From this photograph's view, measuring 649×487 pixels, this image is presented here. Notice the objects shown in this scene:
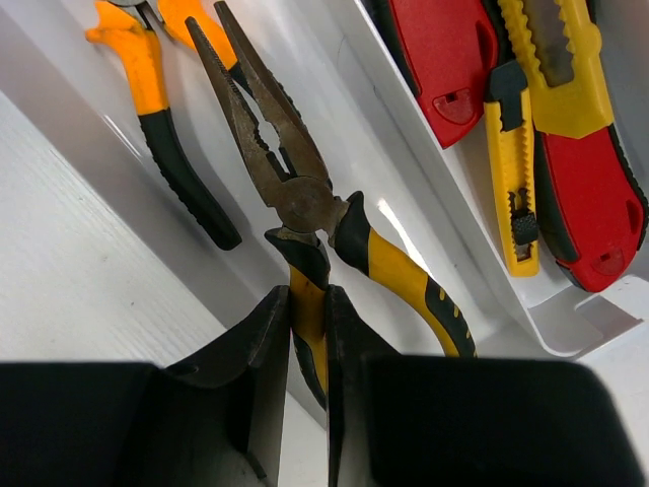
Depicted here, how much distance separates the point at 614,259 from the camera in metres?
0.16

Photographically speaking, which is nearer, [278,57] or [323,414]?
[278,57]

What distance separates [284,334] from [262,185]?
0.152ft

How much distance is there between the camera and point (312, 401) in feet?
0.68

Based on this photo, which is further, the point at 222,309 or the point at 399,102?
the point at 222,309

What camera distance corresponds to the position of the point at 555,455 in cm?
2.9

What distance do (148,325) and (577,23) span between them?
19.9 centimetres

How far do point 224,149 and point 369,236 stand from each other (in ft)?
0.23

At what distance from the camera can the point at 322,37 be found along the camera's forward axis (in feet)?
0.47

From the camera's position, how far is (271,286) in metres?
0.18

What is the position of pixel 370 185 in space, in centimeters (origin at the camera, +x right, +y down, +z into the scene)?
(2.1, -2.7, 16.6)

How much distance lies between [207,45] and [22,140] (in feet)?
0.32

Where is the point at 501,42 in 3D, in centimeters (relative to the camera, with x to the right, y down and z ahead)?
(6.0, -6.9, 13.0)

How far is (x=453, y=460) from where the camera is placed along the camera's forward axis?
1.15 inches

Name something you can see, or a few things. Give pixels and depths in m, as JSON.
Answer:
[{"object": "red cutter", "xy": [445, 61], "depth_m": 0.131}]

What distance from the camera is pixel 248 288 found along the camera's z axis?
0.590 ft

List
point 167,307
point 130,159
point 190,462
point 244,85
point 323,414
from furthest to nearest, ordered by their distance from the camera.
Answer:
point 323,414 > point 167,307 > point 130,159 > point 244,85 > point 190,462

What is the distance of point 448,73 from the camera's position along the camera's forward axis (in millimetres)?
132
